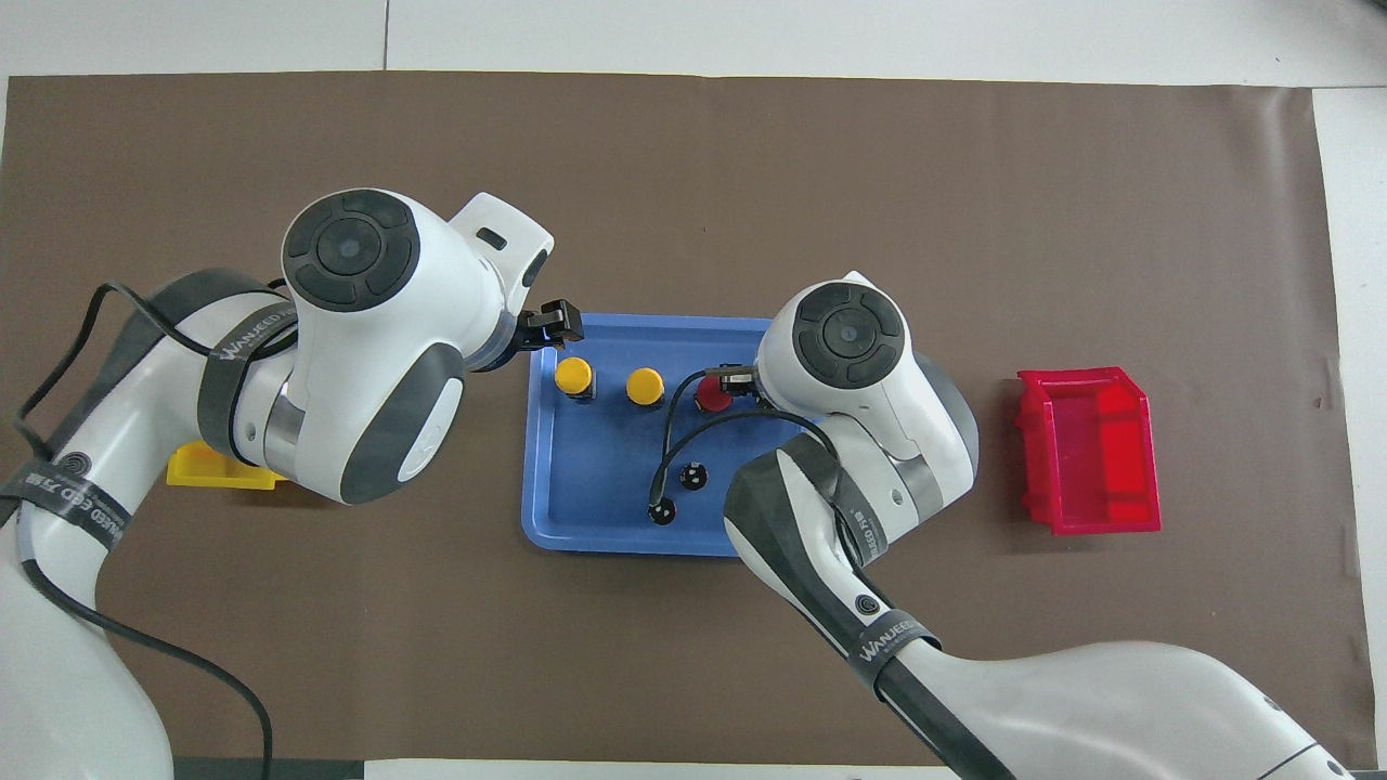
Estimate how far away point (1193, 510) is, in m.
0.844
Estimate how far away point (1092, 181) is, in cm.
88.4
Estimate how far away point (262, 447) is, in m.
0.410
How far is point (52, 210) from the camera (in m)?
0.885
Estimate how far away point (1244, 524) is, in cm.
84.1
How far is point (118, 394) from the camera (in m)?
0.397
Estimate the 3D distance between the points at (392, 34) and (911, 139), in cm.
64.6
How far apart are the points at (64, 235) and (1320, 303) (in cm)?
148.8
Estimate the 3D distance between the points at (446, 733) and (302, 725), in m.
0.156
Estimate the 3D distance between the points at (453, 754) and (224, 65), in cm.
86.5
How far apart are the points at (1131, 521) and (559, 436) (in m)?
0.629
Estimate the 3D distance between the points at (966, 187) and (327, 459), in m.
0.764
